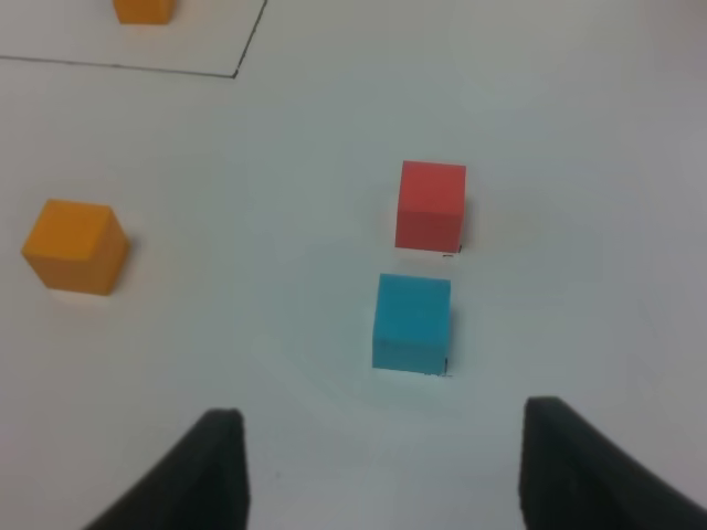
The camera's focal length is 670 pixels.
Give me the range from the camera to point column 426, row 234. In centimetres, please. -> Looks like 42.7 cm.
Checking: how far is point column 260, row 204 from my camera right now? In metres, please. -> 0.464 m or so.
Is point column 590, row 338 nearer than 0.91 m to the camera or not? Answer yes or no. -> Yes.
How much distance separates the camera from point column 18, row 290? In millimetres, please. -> 425 mm from the camera.
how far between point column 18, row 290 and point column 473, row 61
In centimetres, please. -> About 37.9 cm apart.
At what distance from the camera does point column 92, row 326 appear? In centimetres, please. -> Depth: 41.1 cm.
